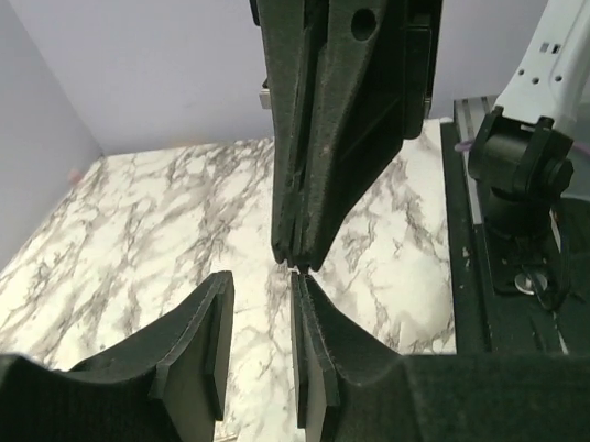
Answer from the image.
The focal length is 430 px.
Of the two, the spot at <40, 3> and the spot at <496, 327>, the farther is the spot at <40, 3>.
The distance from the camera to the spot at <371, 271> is 522 mm.
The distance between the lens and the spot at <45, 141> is 819 mm.
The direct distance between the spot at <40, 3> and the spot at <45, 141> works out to 243 mm.
